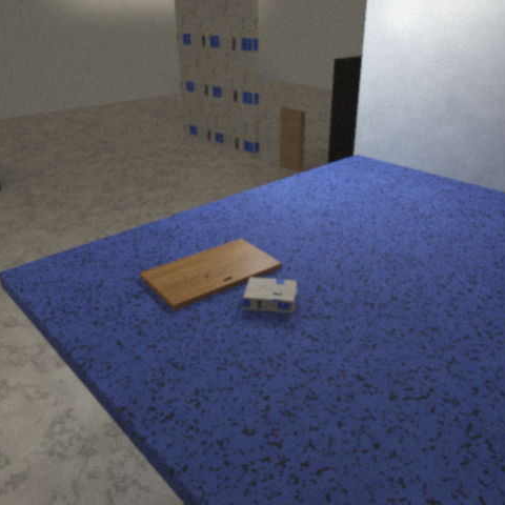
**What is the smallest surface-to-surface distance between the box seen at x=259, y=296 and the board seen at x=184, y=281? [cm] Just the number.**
1.9

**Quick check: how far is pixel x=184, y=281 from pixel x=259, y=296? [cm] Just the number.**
12.5

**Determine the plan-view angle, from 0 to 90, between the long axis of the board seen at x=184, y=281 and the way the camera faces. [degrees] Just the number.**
54

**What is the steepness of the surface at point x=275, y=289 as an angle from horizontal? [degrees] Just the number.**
0

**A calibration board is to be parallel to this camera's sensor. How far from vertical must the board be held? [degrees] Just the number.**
28

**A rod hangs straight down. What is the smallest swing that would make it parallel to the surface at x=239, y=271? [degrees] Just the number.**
90

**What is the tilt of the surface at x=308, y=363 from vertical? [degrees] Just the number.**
90

